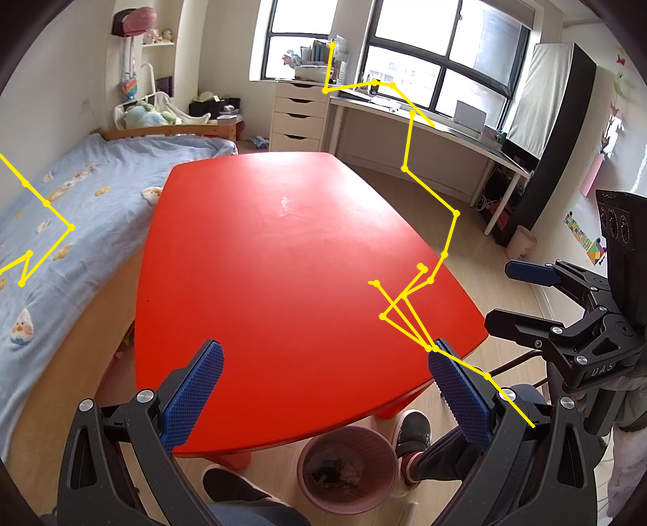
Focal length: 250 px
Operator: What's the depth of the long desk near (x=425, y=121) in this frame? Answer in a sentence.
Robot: In camera coordinates, the long desk near (x=425, y=121) has a depth of 125.8 centimeters.
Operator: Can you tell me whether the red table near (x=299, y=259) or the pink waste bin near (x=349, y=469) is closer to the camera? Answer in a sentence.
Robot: The nearer to the camera, of the red table near (x=299, y=259) and the pink waste bin near (x=349, y=469), is the red table.
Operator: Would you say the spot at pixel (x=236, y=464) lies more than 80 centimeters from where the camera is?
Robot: nope
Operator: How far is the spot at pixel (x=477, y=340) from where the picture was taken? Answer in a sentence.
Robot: From the lens, the spot at pixel (x=477, y=340) is about 32.1 centimeters away.
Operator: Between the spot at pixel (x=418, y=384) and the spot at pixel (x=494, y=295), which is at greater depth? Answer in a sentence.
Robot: In terms of distance to the camera, between the spot at pixel (x=418, y=384) and the spot at pixel (x=494, y=295) the larger belongs to the spot at pixel (x=494, y=295).
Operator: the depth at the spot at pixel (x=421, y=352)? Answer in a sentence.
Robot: The camera sees the spot at pixel (x=421, y=352) at a depth of 29.6 centimeters.
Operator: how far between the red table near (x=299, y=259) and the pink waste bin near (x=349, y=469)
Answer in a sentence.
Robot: The distance separating the red table near (x=299, y=259) and the pink waste bin near (x=349, y=469) is roughly 56.2 centimeters.
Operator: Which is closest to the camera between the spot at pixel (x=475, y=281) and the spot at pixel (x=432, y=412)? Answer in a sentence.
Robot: Comparing the spot at pixel (x=475, y=281) with the spot at pixel (x=432, y=412), the nearer to the camera is the spot at pixel (x=432, y=412).
